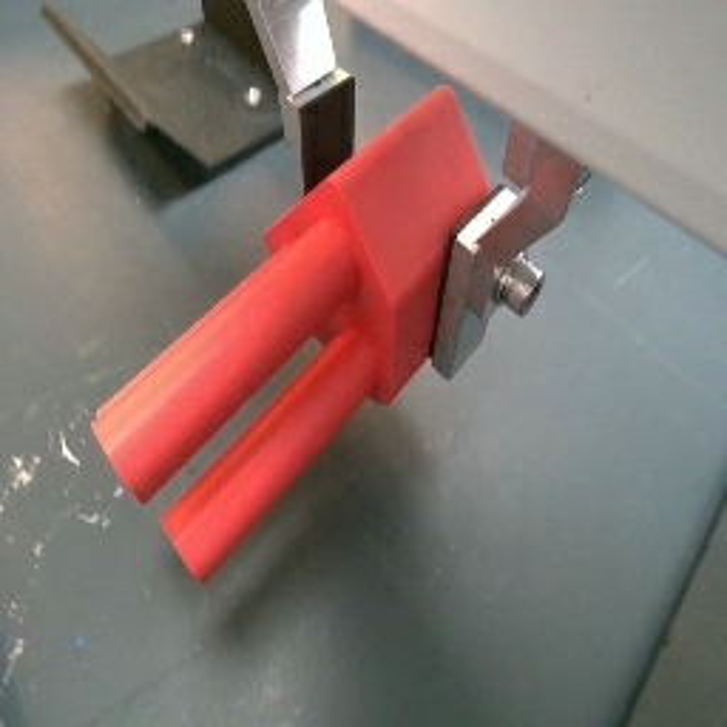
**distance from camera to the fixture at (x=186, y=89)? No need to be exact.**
27 cm

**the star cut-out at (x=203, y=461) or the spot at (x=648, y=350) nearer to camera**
not in frame

